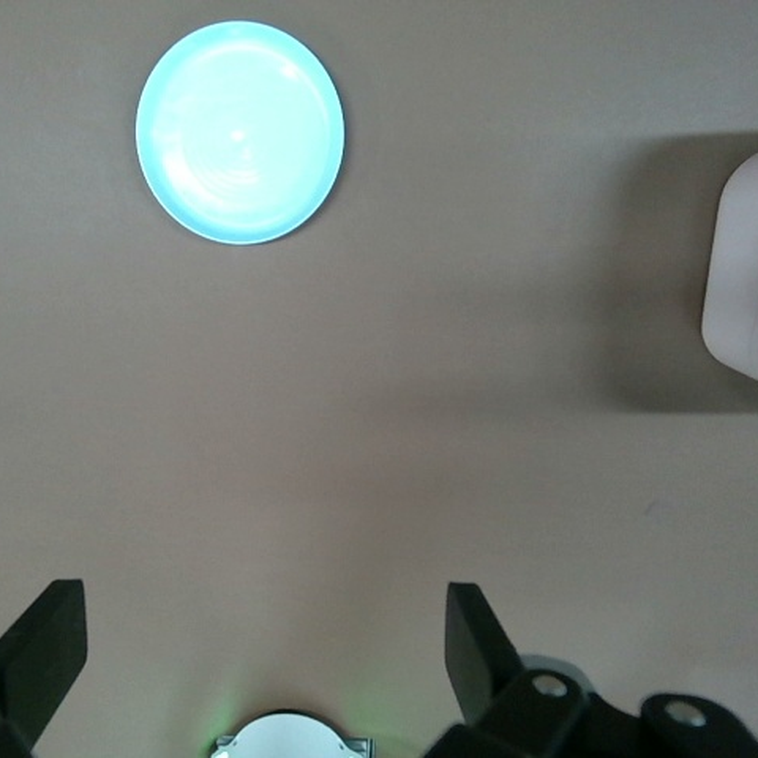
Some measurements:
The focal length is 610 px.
Could you tell me the width of the blue plate at (240, 119) in mm? Digits only. 185
How far off is the blue plate at (240, 119) from whoever took this picture in mm? Digits only. 544
